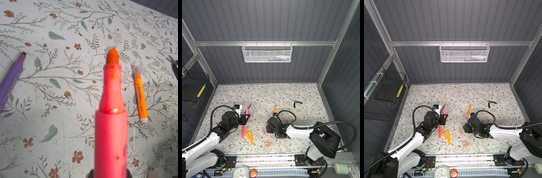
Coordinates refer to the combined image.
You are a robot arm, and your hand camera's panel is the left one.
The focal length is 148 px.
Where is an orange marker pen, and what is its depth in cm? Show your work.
Position in the image: (140, 98)
Endpoints: (135, 65), (144, 122)
Apparent span = √((144 - 135)² + (122 - 65)²) = 58 px
Physical span ≈ 13.0 cm
Distance = focal length · physical span / apparent span = 148 · 13.0 / 58 = 33.2 cm
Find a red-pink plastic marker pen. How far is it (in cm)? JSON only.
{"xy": [111, 141], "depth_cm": 6.5}
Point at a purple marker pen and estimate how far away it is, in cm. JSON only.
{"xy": [1, 95], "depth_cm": 18.5}
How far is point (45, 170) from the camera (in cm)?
18.5
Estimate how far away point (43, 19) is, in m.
0.293
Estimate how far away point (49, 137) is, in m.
0.205
